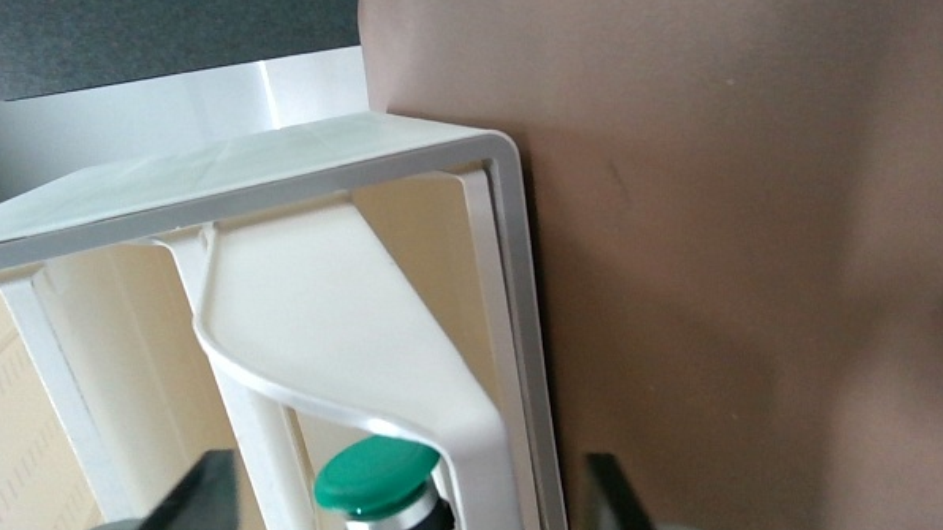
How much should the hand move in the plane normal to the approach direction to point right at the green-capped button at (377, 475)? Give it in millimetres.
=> Shift 15 millimetres to the left and 22 millimetres down.
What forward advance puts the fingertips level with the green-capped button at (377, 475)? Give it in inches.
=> Looks like 2.2 inches.
